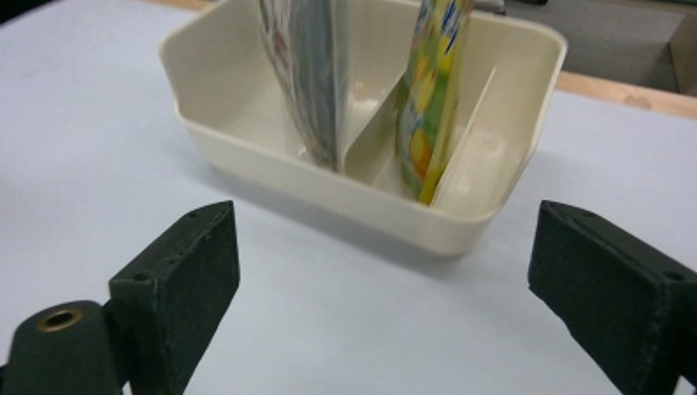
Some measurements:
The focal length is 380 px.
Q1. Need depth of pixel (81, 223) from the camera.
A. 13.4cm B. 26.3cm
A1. B

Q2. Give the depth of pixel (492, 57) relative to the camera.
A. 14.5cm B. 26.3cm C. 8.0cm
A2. B

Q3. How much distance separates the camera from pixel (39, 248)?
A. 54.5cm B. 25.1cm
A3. B

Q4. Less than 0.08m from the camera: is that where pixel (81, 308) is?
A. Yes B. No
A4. A

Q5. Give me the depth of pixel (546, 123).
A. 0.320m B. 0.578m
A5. A

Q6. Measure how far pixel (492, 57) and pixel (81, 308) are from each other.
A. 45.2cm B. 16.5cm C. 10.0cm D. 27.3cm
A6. D

